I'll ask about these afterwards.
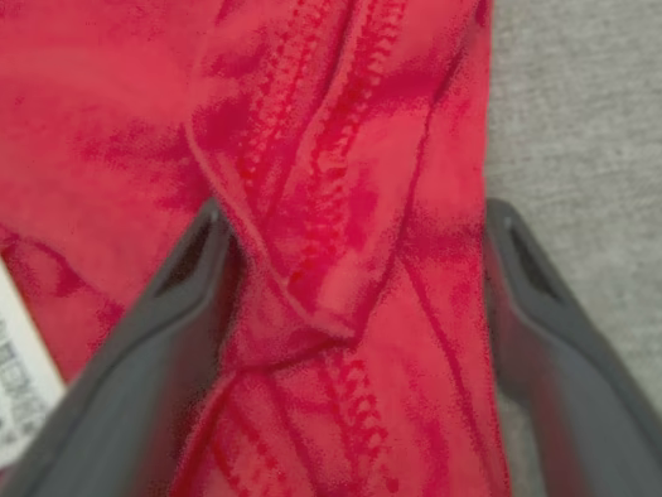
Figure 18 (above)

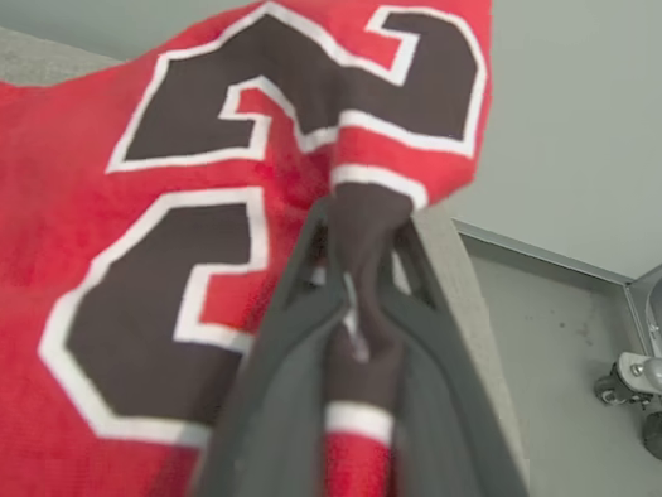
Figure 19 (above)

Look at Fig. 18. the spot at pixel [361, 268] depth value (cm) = 9.1
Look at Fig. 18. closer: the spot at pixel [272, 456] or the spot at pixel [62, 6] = spot at pixel [272, 456]
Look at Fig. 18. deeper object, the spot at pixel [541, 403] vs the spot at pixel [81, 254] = spot at pixel [81, 254]
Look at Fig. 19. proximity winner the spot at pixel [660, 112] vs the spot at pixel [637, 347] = spot at pixel [660, 112]
